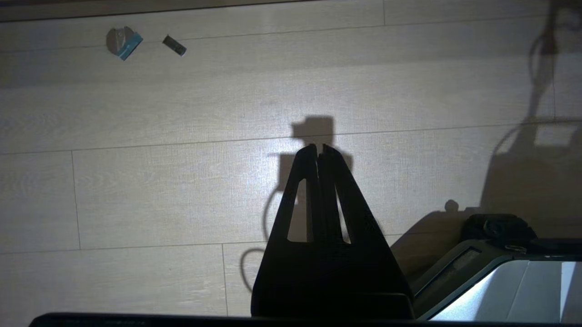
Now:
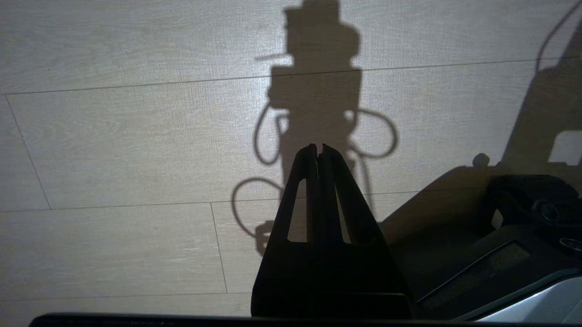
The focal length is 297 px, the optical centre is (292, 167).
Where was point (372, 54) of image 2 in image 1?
[354, 122]
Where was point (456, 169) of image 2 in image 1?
[431, 213]
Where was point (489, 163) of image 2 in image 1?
[459, 208]
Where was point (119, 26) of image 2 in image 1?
[168, 102]
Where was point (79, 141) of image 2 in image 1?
[119, 188]
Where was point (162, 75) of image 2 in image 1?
[194, 136]
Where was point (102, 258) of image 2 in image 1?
[114, 300]
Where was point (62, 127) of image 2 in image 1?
[108, 176]
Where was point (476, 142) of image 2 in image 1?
[445, 190]
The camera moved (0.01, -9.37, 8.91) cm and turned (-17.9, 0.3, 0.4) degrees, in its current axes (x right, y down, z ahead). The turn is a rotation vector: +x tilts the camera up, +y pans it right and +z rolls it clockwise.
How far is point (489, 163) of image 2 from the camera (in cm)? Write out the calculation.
In image 1: (459, 208)
Lens distortion: small
Without the rotation = (459, 208) rotated by (17.9, -0.3, -0.4) degrees = (458, 113)
Shift in y = 113 - 163 = -50 px
Pixels from centre = 113 - 167 = -54 px
Depth = (focal length × move down - pixels from centre × move ahead) / shift = (297 × (-9.37) - (-54) × 8.91) / (-50) = (-2782.89 - (-481.14)) / (-50) = -2301.75 / (-50) = 46.0 cm
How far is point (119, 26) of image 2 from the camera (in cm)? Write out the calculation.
In image 1: (168, 102)
Lens distortion: small
Without the rotation = (168, 102) rotated by (17.9, -0.3, -0.4) degrees = (149, -5)
Shift in y = -5 - 26 = -31 px
Pixels from centre = -5 - 167 = -172 px
Depth = (focal length × move down - pixels from centre × move ahead) / shift = (297 × (-9.37) - (-172) × 8.91) / (-31) = (-2782.89 - (-1532.52)) / (-31) = -1250.37 / (-31) = 40.3 cm
